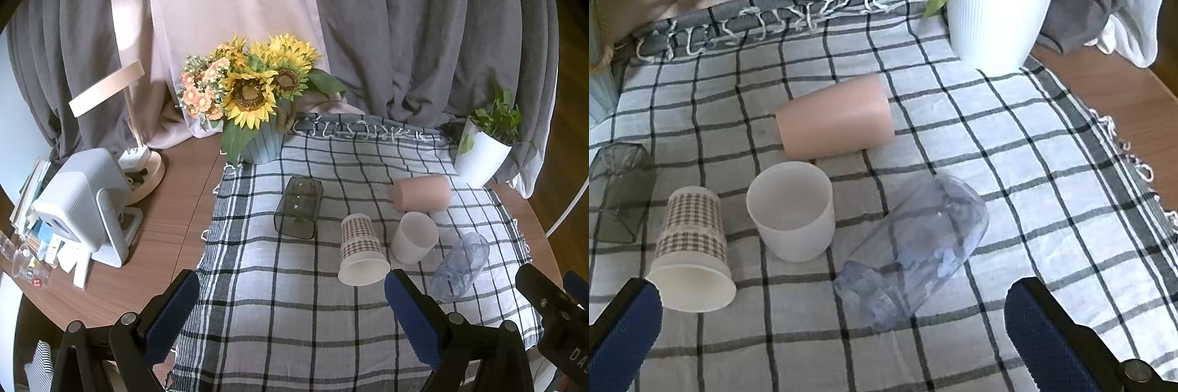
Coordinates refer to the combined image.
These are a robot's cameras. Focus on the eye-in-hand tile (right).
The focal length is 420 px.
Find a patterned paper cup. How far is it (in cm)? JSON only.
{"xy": [693, 248], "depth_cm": 30.9}
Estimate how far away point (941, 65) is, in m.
0.53
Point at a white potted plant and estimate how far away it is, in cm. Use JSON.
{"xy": [1000, 14], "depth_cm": 44.0}
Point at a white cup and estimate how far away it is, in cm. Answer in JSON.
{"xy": [791, 211], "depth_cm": 32.5}
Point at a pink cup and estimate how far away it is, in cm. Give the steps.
Position in the image: (834, 119)
Endpoints: (780, 134), (889, 106)
Size in pixels = sqrt((889 - 780)^2 + (134 - 106)^2) = 113 px
Actual size ≈ 10.9 cm
Depth = focal length * actual size / size in pixels = 420 * 10.9 / 113 = 40.5 cm
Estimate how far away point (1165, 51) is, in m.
0.47
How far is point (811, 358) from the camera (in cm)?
30.5
